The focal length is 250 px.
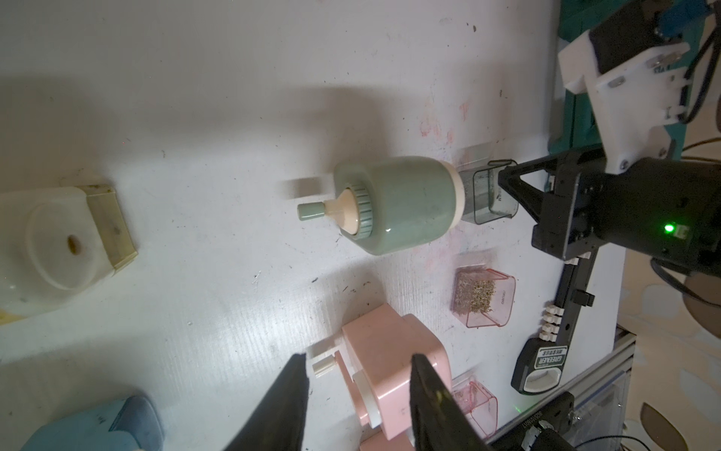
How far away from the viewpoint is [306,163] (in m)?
0.20

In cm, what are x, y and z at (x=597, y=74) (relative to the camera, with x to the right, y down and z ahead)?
(15.7, -9.3, 16.5)

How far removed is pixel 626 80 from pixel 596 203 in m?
0.07

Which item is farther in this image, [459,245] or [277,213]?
[459,245]

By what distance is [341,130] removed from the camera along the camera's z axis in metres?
0.20

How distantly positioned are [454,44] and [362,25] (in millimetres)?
93

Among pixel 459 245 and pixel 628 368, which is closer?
pixel 459 245

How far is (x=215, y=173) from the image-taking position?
17.6 cm

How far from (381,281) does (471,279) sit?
0.349ft

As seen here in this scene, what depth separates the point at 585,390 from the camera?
45.1 centimetres

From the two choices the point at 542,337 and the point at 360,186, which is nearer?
the point at 360,186

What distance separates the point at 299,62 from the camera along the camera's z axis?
0.603 feet

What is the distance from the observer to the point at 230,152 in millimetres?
177

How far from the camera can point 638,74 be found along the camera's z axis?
0.508 ft

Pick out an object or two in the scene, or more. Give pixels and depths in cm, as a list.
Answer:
- sharpener (406, 203): 14.4 cm

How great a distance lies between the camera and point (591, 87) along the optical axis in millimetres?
169

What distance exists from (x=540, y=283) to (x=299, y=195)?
0.34 metres

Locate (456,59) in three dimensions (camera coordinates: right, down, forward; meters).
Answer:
(0.090, -0.144, 0.234)
